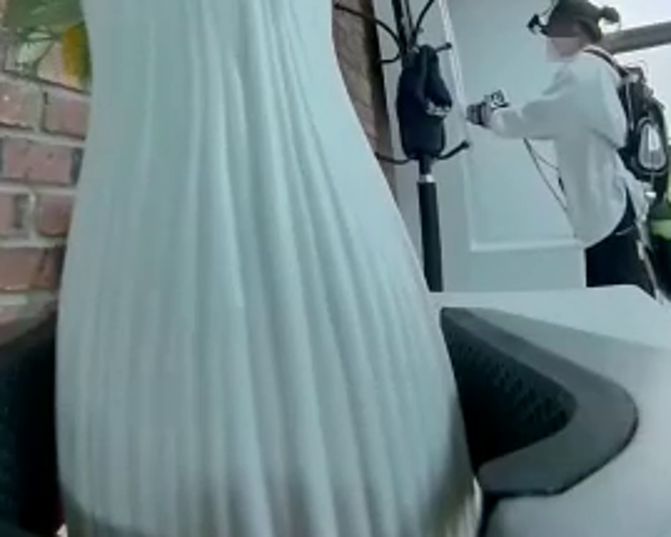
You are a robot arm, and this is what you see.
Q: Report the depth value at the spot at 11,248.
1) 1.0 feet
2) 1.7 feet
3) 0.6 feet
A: 1
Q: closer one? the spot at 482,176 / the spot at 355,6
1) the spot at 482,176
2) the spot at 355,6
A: 2
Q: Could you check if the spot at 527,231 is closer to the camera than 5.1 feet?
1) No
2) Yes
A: 1
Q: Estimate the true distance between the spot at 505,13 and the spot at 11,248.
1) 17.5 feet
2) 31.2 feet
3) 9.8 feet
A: 3
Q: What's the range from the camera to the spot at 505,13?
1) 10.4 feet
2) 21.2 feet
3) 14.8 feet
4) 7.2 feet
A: 4
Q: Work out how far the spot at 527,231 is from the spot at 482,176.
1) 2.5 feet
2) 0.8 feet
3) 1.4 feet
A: 3
